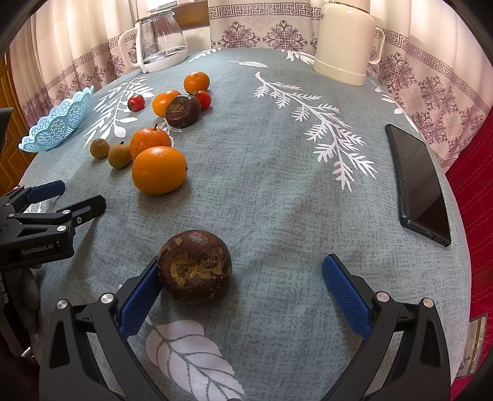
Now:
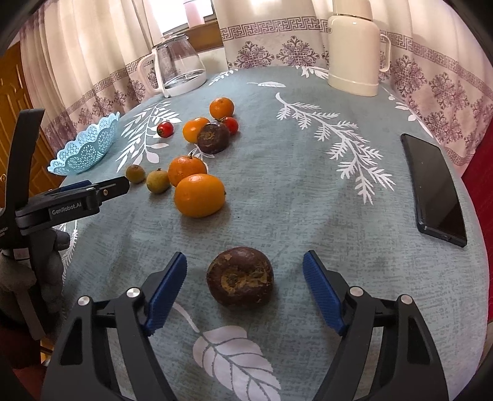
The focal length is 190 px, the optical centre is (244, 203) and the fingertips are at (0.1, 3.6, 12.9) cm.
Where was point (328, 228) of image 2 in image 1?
[300, 215]
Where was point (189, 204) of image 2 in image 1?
[146, 179]
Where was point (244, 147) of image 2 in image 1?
[215, 122]
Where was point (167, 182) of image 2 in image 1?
[128, 156]
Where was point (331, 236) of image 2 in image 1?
[303, 223]
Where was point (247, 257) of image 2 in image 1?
[199, 243]
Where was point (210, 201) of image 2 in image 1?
[170, 177]
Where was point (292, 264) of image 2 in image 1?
[257, 253]
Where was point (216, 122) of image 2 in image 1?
[187, 95]
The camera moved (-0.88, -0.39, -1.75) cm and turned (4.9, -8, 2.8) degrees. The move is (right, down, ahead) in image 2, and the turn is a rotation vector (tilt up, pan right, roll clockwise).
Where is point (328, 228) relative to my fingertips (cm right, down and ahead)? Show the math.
In image 1: (300, 215)
Lens distortion: small
Corrected for the turn = (300, 215) rotated by (-4.9, 8, -2.8) degrees = (332, 229)
Parallax in x = 332 − 328 = 4 px, too small to triangulate
Depth by eye ≈ 13.8 cm
Right of the camera ≈ 6.5 cm
Down from the camera ≈ 2.0 cm
From the fingertips = (right, down, depth) − fingertips = (6.5, 2.0, 13.8) − (0.1, 3.6, 12.9) = (6.4, -1.6, 0.9) cm
Would closing now pinch that exact spot? no
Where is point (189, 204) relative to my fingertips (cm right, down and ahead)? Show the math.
In image 1: (146, 179)
Lens distortion: too large to triangulate
Depth by eye ≈ 15.1 cm
Right of the camera ≈ -4.6 cm
Down from the camera ≈ 0.1 cm
From the fingertips = (right, down, depth) − fingertips = (-4.6, 0.1, 15.1) − (0.1, 3.6, 12.9) = (-4.7, -3.5, 2.2) cm
Would closing now pinch that exact spot? no
